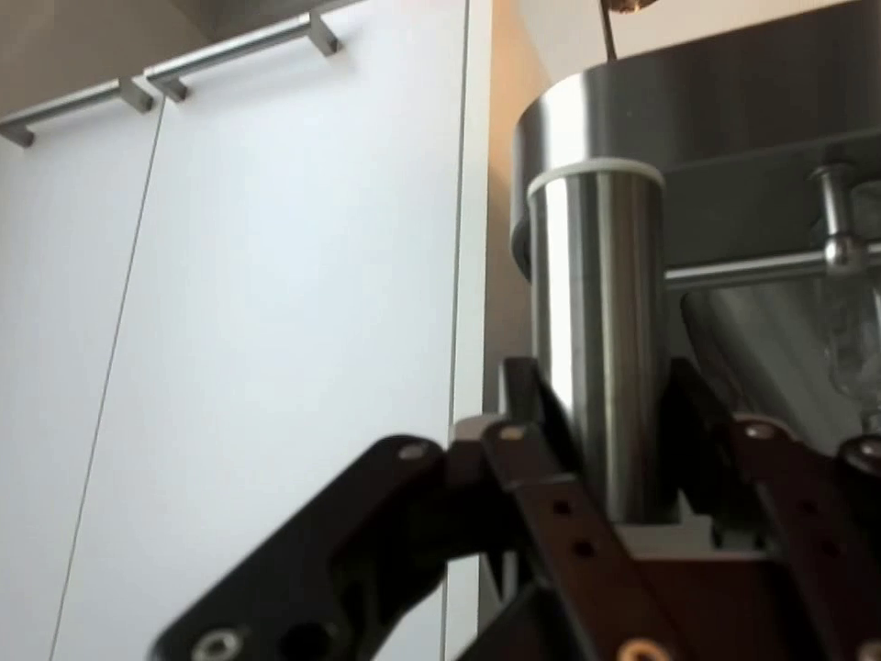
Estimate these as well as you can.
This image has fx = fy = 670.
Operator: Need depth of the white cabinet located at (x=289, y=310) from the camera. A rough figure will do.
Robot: 466 mm
